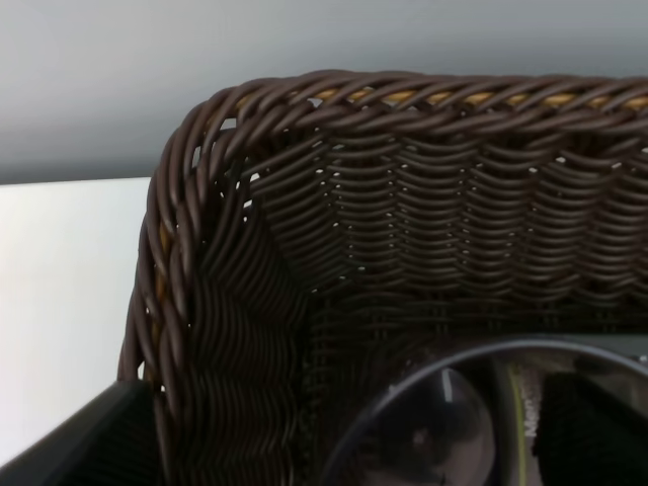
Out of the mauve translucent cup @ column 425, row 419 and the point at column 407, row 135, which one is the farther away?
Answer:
The mauve translucent cup @ column 425, row 419
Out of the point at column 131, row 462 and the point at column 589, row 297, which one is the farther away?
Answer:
The point at column 589, row 297
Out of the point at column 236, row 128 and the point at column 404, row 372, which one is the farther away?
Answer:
The point at column 404, row 372
